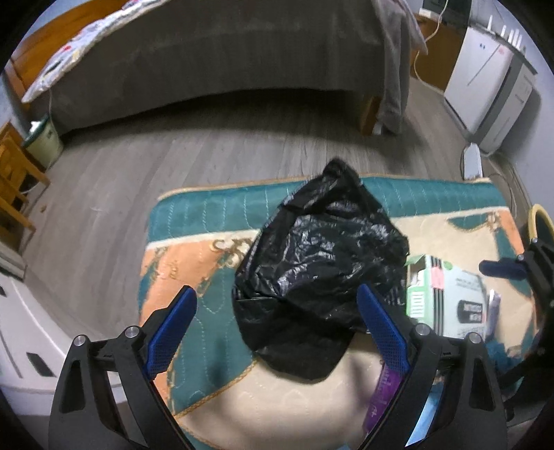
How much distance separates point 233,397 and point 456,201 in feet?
1.005

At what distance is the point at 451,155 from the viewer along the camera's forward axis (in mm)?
570

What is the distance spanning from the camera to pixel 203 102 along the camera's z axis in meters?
0.688

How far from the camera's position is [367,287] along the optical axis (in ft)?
0.330

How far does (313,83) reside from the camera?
468 mm

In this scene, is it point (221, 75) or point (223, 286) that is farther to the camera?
point (221, 75)

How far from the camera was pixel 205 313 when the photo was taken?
0.153 m

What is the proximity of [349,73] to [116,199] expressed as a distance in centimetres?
73.7

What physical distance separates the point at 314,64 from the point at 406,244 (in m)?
0.509

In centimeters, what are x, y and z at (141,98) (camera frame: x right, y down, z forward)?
(-49.6, -47.3, 54.9)

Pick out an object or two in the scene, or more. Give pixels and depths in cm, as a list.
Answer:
- quilted mat (194,222): 18.4 cm

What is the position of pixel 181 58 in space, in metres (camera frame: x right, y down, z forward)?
(-0.279, -0.495, 0.424)

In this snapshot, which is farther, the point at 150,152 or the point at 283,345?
the point at 150,152

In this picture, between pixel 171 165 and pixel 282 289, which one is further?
pixel 171 165

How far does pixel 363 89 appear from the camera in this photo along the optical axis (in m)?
0.447

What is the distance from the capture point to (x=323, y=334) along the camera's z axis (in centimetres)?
13.0

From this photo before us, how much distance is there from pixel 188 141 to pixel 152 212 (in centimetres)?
47.8

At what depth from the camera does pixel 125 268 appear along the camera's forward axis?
408mm
